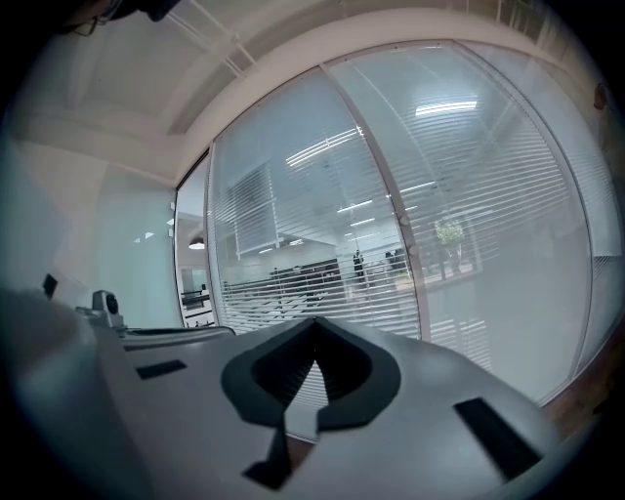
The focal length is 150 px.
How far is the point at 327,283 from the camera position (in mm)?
562

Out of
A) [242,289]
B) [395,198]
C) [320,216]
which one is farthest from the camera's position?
[242,289]

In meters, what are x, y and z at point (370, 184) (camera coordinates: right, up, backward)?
(0.213, 0.239, -0.505)

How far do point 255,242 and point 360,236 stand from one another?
20.24 inches

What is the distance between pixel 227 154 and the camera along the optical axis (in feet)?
2.99

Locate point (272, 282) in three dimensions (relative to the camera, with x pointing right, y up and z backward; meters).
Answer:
(-0.190, -0.162, -0.669)

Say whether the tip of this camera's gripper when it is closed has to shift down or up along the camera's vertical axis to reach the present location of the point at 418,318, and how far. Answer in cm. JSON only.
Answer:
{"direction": "down", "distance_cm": 18.7}

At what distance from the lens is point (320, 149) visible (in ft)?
1.96

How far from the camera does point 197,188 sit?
1475 millimetres

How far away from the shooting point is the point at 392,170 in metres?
0.46

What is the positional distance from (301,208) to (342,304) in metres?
0.43

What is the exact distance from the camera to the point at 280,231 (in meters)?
0.67

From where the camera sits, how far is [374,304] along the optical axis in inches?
18.97

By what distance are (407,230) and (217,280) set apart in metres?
1.06

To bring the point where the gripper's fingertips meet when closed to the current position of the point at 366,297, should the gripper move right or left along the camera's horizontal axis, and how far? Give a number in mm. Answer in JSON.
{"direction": "right", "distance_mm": 197}

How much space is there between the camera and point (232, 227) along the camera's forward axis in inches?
31.96

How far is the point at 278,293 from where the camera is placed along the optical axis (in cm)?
65.3

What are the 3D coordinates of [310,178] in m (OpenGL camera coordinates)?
(-0.015, 0.308, -0.612)

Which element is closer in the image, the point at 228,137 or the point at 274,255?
the point at 274,255

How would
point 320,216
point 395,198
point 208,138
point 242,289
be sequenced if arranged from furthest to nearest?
point 208,138
point 242,289
point 320,216
point 395,198

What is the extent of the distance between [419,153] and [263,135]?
0.86m

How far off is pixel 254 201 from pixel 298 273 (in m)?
0.46

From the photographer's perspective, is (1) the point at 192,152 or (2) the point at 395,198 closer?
(2) the point at 395,198

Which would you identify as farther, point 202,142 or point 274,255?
point 202,142

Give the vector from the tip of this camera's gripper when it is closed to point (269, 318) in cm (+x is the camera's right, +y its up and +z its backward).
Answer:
(-21.2, -29.6, -56.4)

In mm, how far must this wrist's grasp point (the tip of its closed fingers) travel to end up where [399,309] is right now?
478

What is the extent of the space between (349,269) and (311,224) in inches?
9.39
